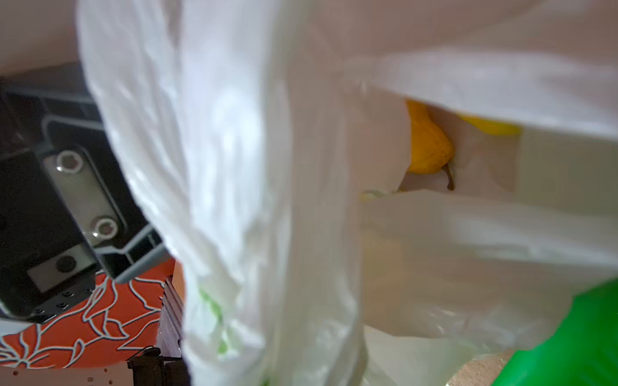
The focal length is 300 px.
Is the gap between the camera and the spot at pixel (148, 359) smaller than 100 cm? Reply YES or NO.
YES.
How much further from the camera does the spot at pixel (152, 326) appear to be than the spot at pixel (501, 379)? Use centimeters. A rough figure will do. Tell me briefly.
Close to 67 cm.
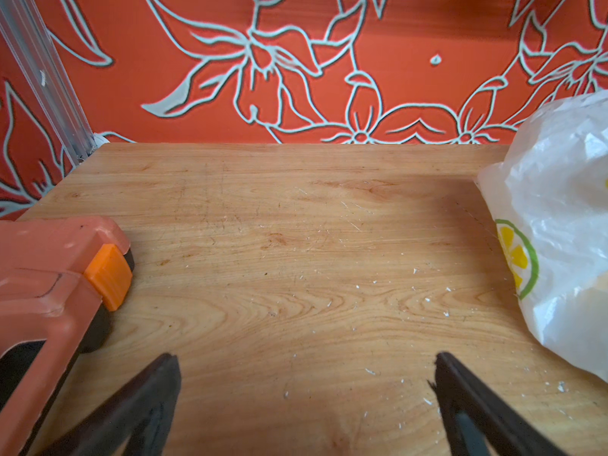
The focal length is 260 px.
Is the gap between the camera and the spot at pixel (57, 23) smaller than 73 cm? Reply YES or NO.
YES.
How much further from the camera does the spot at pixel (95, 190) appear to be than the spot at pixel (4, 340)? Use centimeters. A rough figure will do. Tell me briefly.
Close to 19 cm.
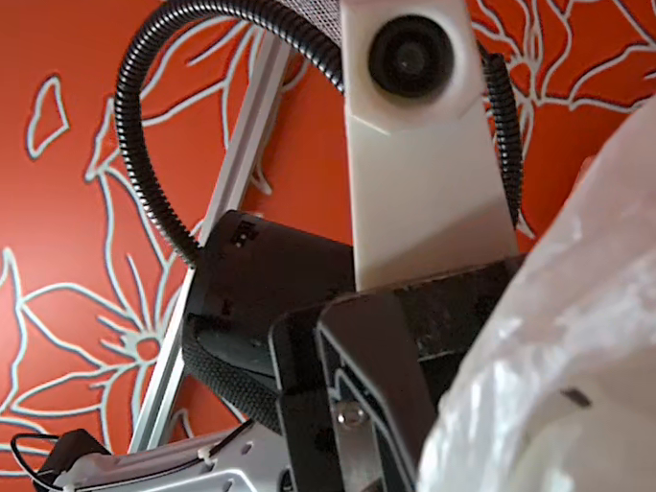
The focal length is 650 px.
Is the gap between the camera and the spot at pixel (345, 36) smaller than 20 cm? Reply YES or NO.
YES.
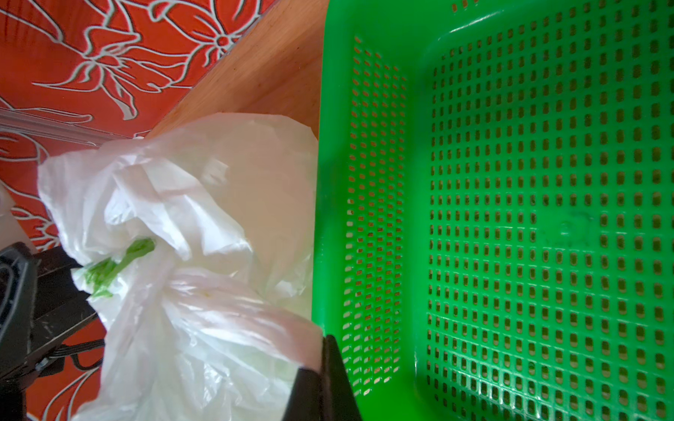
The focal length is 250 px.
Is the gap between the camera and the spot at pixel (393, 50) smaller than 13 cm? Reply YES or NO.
NO.
